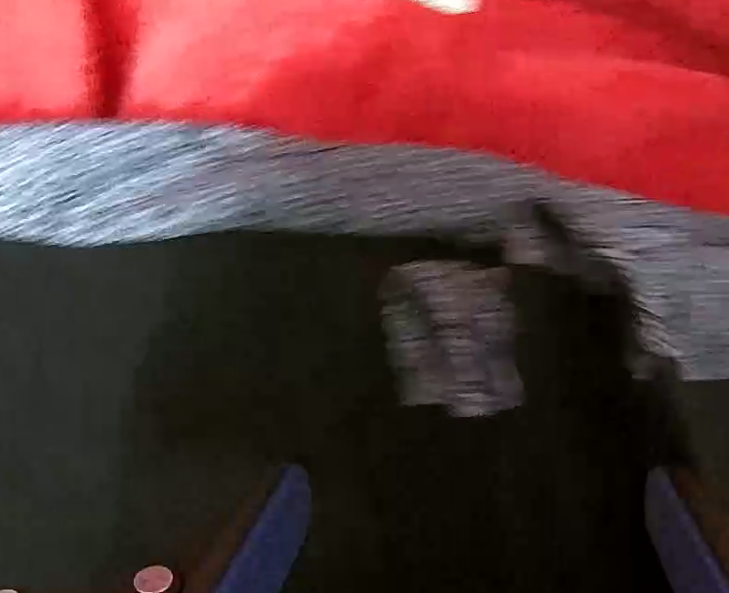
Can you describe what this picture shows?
A blurry close view of a gripper with two blue-tipped fingers over a dark surface, with a small greyish patch between them and grey and red material beyond.

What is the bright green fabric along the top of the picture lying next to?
The fabric along the top is red, not green, and it lies next to a streaky grey band.

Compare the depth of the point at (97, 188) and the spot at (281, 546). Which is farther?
The point at (97, 188)

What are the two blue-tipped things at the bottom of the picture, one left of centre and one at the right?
The gripper's fingers

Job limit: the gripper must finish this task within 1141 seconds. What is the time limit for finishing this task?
1141 seconds

